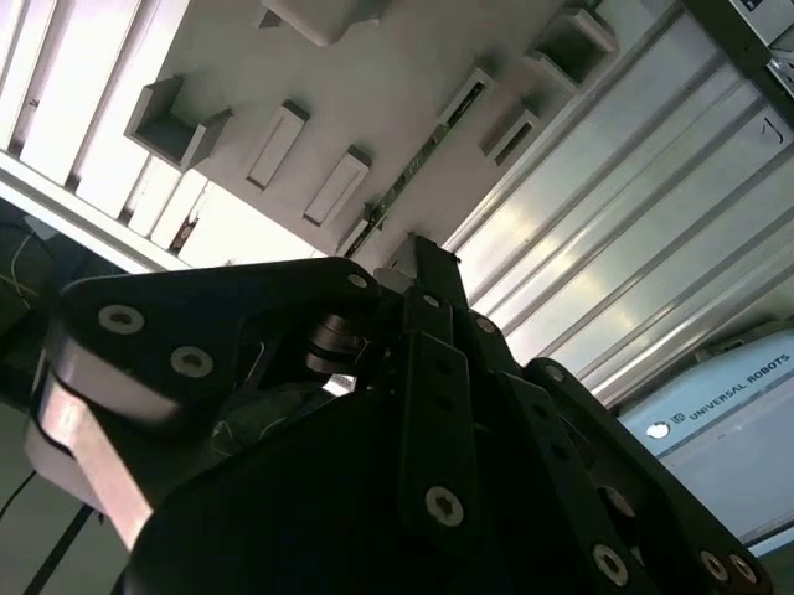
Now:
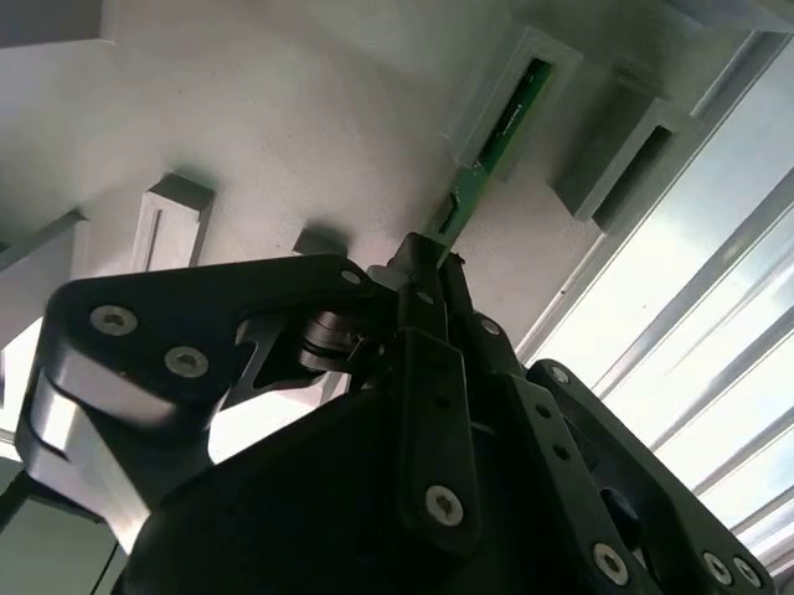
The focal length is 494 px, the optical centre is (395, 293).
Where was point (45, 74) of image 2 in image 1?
[244, 35]
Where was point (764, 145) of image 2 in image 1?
[583, 149]
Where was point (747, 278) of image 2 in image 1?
[573, 220]
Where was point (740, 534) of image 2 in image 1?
hidden
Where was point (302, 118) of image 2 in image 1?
[367, 86]
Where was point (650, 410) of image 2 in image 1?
[518, 295]
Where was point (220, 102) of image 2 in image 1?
[329, 69]
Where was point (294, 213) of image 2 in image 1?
[350, 135]
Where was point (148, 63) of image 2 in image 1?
[299, 42]
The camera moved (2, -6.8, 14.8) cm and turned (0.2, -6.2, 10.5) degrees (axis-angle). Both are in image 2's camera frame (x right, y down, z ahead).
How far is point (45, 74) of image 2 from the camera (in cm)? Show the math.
Same point in image 1: (244, 35)
Lens distortion: small
With the camera's turn undone = (244, 35) rotated by (-0.2, 6.2, -10.5) degrees = (258, 71)
Parallax in x = 258 − 45 = 213 px
Pixels from centre = 258 − 395 = -137 px
Depth = (focal length × move right − pixels from centre × move ahead) / parallax = (494 × 2 − (-137) × 14.8) / 213 = (988 − (-2027.6)) / 213 = 3015.6 / 213 = 14.2 cm
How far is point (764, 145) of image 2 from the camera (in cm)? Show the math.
Same point in image 1: (583, 149)
Lens distortion: small
With the camera's turn undone = (583, 149) rotated by (-0.2, 6.2, -10.5) degrees = (615, 106)
Parallax in x = 615 − 764 = -149 px
Pixels from centre = 615 − 395 = 220 px
Depth = (focal length × move right − pixels from centre × move ahead) / parallax = (494 × 2 − 220 × 14.8) / (-149) = (988 − 3256) / (-149) = -2268 / (-149) = 15.2 cm
